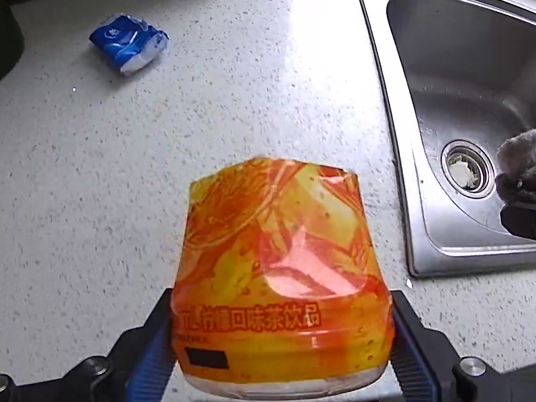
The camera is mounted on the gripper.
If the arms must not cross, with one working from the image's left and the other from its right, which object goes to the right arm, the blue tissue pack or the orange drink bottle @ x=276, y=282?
the orange drink bottle
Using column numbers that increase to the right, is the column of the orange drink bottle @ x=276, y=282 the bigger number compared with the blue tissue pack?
yes
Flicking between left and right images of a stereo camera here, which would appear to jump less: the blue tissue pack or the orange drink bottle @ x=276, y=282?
the blue tissue pack
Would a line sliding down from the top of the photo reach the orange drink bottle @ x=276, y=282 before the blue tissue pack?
no
